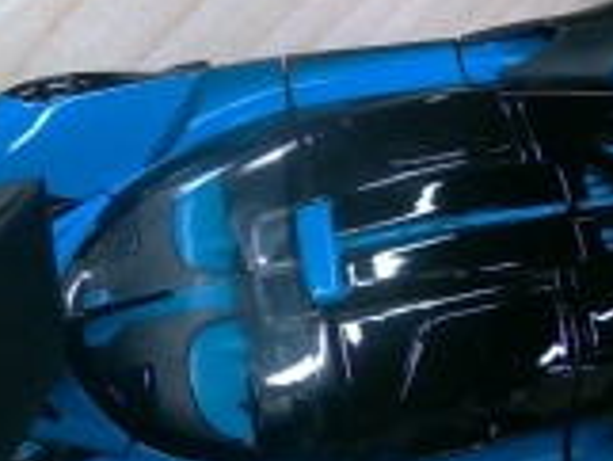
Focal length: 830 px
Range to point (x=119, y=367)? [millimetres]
Close to 99 mm.
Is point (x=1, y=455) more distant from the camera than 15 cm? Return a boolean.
false
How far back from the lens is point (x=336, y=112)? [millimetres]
Around 104 mm.
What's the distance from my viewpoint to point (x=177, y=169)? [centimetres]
It's roughly 10.7 cm from the lens.
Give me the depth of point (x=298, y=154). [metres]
Approximately 0.100 m.
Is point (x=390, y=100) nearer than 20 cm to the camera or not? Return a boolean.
true
